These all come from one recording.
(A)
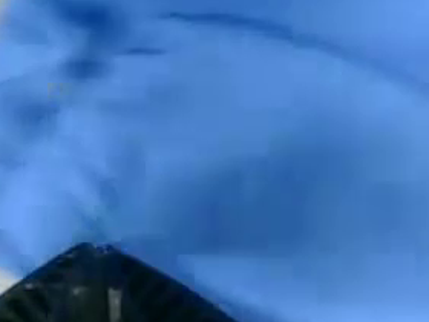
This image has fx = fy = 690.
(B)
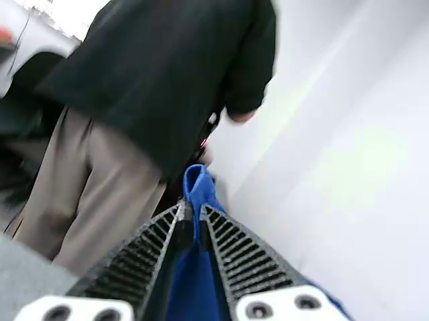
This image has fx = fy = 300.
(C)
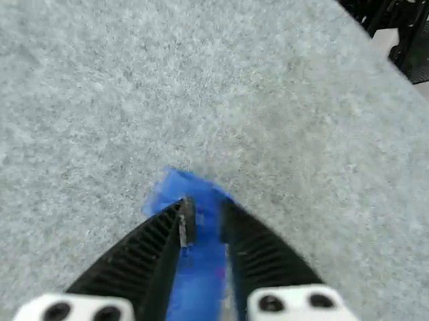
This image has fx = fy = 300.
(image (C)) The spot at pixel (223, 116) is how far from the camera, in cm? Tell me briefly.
19.2 centimeters, roughly.
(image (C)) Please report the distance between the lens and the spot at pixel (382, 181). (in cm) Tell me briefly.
Approximately 23.0 centimeters.
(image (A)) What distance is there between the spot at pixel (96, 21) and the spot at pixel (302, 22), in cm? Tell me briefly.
Approximately 3.5 centimeters.
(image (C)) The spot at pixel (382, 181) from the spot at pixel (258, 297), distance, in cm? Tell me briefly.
Straight line: 19.5 centimeters.
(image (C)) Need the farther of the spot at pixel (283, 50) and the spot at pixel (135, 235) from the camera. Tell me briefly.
The spot at pixel (283, 50).
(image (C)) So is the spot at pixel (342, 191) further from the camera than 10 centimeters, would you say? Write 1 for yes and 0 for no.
1
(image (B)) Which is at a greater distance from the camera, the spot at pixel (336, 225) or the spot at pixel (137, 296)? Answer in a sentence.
The spot at pixel (336, 225) is more distant.
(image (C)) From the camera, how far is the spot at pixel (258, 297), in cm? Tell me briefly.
Estimated at 7.6 centimeters.
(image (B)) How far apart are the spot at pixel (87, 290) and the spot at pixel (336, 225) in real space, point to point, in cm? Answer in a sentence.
It comes to 96.8 centimeters.
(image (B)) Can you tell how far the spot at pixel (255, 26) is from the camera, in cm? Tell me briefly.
About 63.2 centimeters from the camera.
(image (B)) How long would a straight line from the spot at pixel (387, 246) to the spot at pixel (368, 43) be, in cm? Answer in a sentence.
My estimate is 70.7 centimeters.
